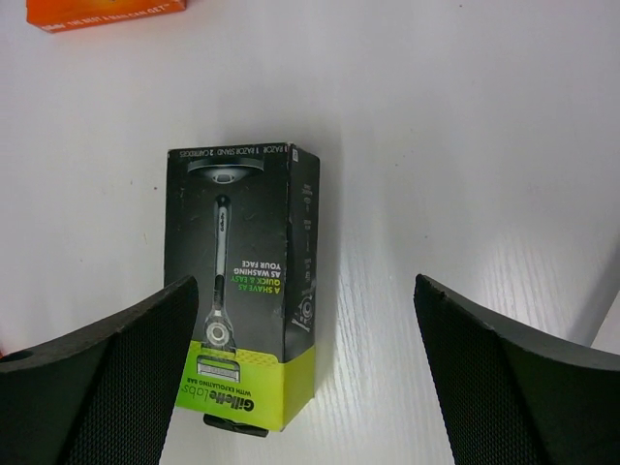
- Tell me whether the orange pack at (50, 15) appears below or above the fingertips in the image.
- The orange pack at (50, 15) appears above the fingertips in the image.
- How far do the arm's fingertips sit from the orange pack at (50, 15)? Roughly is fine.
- The straight-line distance between the gripper tips and the orange pack at (50, 15) is 40 cm.
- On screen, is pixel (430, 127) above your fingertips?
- Yes.
